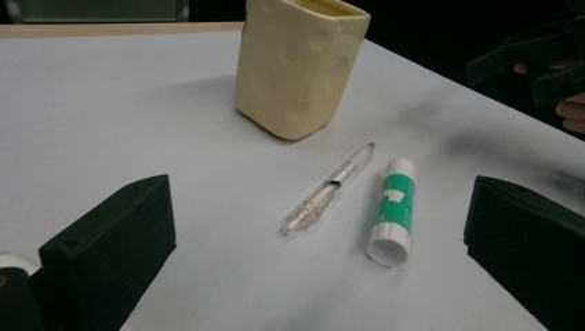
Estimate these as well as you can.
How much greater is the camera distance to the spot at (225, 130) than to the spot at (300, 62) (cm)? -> Roughly 4.6 cm
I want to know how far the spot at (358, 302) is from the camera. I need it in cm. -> Roughly 17.2 cm
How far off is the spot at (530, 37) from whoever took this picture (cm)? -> Roughly 30.3 cm
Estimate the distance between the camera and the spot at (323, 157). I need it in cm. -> Roughly 27.3 cm
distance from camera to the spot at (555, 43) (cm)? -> Roughly 28.5 cm
